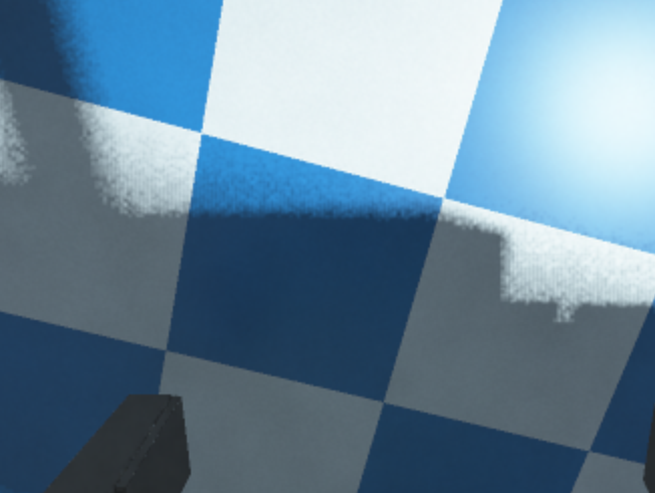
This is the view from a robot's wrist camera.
What's the distance from my viewpoint to the point at (11, 99), in mm? Reply in plain English.
Close to 149 millimetres.
The point at (19, 339) is how far from the camera, in mm? Reply in plain English.
It's 167 millimetres away.
What distance is the point at (242, 224) from the camera at, in mm? Reply in plain English.
The depth is 152 millimetres.
Estimate the distance between the camera and the point at (3, 248). Give it in mm. Reply in plain English.
160 millimetres.
